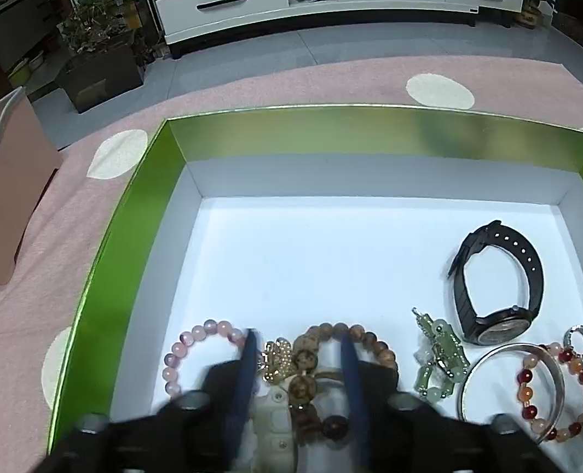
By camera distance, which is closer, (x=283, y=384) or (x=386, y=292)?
(x=283, y=384)

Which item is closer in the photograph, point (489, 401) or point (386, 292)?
point (489, 401)

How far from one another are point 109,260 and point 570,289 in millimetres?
261

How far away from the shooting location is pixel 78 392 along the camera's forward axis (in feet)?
0.33

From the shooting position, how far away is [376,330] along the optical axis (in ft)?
0.55

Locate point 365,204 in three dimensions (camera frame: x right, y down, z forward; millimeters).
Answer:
(48, -21, 213)

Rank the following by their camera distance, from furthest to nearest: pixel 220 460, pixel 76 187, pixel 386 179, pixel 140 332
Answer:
pixel 76 187 > pixel 386 179 > pixel 140 332 > pixel 220 460

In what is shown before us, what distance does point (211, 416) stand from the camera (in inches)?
3.04

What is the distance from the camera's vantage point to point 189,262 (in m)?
0.20

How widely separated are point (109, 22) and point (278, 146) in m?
1.71

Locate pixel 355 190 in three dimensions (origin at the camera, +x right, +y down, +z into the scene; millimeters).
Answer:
(41, -30, 212)

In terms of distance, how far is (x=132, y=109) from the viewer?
121.2cm

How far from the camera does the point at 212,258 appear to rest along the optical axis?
0.20 meters

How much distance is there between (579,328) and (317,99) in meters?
0.28

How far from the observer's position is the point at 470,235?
0.17 meters

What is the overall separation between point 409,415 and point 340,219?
0.15m

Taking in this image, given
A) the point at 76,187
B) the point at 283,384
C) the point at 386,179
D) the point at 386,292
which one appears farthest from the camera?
the point at 76,187

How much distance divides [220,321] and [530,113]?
1.138 feet

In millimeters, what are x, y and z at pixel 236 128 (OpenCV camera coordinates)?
(-31, -61, 179)

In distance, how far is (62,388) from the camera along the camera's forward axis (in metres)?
0.09

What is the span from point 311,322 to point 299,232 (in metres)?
0.06

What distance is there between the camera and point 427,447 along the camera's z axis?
5.8cm

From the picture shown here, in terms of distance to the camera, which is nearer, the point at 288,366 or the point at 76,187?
the point at 288,366
